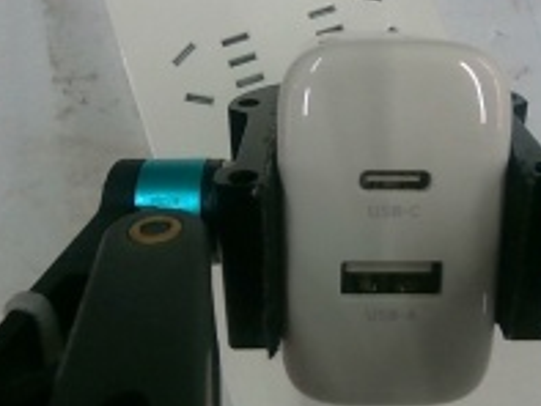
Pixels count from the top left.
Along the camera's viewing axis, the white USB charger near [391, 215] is 0.091m out.
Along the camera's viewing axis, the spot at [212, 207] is 0.089m out.
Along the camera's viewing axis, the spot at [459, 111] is 0.087m out.
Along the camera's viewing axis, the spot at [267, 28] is 0.161m out.
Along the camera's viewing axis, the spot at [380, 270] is 0.093m out.
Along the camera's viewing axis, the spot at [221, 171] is 0.087m out.
